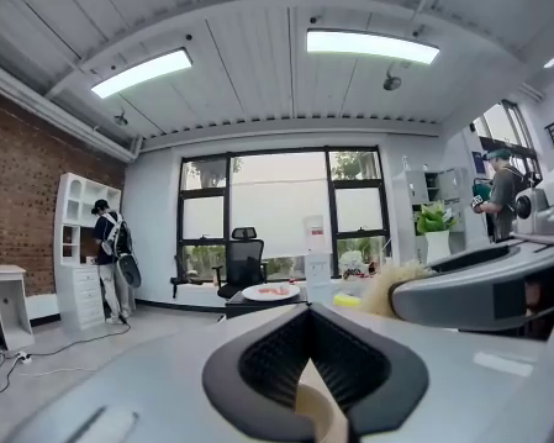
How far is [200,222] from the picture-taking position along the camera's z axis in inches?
127.04

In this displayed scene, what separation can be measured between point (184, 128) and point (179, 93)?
2.994 ft

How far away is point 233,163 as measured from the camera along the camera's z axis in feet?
10.744

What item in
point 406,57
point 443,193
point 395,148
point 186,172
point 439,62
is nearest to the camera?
point 406,57

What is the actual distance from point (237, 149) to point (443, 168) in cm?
384.6

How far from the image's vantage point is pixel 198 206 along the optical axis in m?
3.262

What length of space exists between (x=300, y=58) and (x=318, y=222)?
2020 millimetres

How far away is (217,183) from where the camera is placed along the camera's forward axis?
3.251 m

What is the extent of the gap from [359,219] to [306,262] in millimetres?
1274

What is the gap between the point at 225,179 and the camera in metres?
3.236

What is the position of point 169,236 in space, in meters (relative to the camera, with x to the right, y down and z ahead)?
(-1.820, 0.259, 2.998)

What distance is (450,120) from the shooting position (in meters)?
2.147

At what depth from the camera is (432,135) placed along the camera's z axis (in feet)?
8.150

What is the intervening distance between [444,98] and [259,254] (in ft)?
12.192

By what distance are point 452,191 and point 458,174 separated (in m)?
0.332

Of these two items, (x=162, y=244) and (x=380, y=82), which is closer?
(x=380, y=82)

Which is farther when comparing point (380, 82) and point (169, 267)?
point (169, 267)

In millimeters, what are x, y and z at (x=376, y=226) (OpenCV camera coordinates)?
(1683, 97, 2843)

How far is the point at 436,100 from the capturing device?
1.893m

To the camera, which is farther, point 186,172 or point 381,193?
point 186,172

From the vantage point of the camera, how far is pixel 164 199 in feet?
10.083

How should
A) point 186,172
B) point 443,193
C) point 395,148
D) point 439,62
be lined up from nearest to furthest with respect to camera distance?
point 439,62
point 443,193
point 395,148
point 186,172

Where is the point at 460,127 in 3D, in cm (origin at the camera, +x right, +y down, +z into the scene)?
(305.7, -159.6, 198.5)
